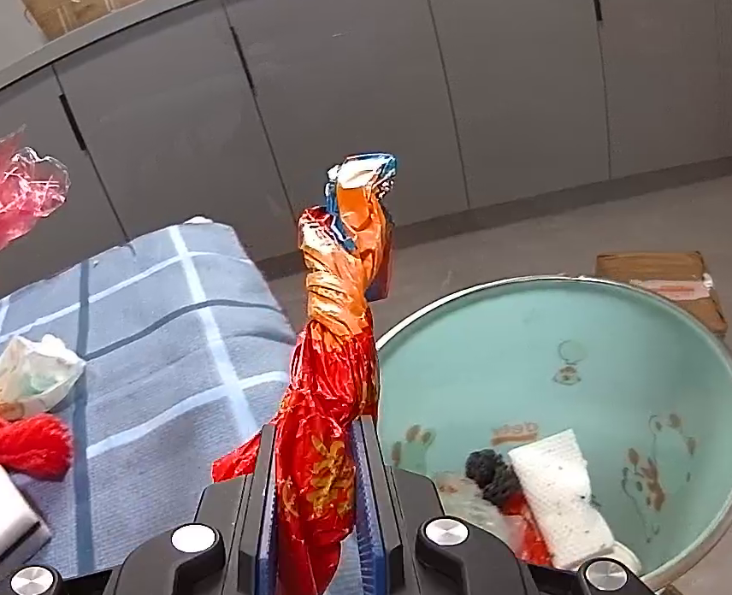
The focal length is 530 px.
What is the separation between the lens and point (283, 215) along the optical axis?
1.251 meters

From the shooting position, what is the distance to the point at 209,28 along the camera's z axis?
3.223 feet

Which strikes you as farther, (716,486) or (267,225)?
(267,225)

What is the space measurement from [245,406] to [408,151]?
1.011m

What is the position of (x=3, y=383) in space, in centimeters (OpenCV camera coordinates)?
(-25.8, 6.2, 31.1)

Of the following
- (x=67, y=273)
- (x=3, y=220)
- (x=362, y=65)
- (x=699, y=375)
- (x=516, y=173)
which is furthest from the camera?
(x=516, y=173)

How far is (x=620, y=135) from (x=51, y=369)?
1.331 metres

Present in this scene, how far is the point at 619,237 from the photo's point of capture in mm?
1193

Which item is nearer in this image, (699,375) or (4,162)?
(4,162)

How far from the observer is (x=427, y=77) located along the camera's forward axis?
109.6 cm

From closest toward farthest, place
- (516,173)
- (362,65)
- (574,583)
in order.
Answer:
1. (574,583)
2. (362,65)
3. (516,173)

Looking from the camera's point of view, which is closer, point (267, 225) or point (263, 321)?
point (263, 321)

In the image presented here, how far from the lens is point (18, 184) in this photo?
0.164 metres

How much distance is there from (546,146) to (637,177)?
307 millimetres

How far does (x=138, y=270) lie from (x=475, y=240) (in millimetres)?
994

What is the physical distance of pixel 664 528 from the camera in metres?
0.289

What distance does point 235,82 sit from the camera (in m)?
1.058

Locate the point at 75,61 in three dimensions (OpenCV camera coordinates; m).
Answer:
(-0.639, -0.539, 0.973)

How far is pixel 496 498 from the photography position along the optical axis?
35.1cm

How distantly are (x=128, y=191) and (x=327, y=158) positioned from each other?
0.488 meters

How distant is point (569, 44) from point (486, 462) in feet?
3.495

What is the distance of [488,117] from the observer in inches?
45.63

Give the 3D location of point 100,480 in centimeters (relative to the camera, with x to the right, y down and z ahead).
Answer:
(-14.7, 10.3, 25.6)
